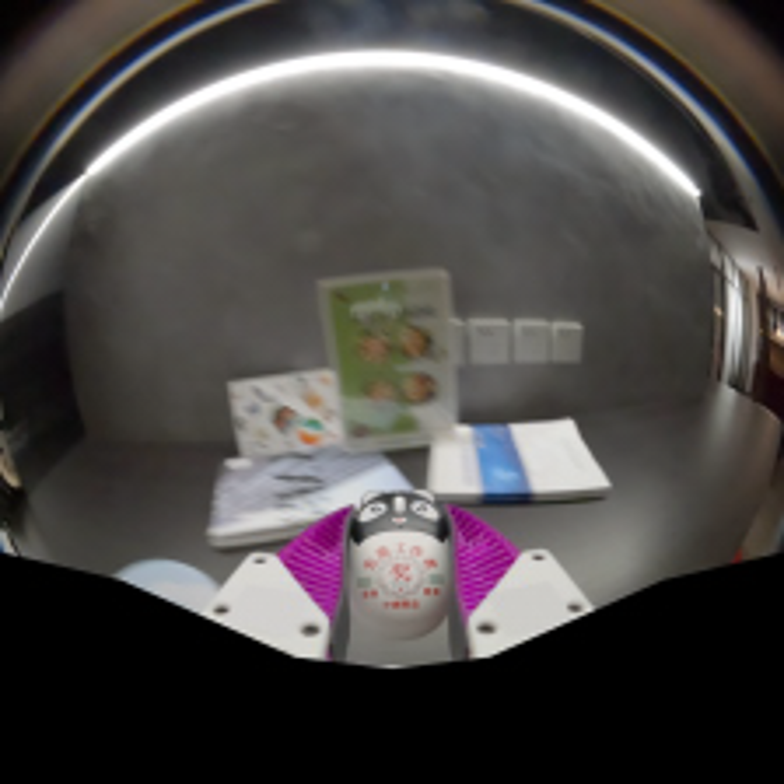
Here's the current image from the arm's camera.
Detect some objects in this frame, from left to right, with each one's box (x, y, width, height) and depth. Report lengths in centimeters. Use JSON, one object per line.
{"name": "white illustrated card", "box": [228, 371, 115, 87], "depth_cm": 57.6}
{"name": "white book with blue band", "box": [427, 420, 185, 84], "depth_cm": 47.6}
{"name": "white wall socket", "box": [448, 318, 18, 50], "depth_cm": 60.7}
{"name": "white wall socket", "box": [469, 318, 42, 46], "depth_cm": 60.3}
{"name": "white wall socket", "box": [514, 318, 39, 46], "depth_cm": 61.0}
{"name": "white wall socket", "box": [553, 322, 31, 42], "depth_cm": 61.5}

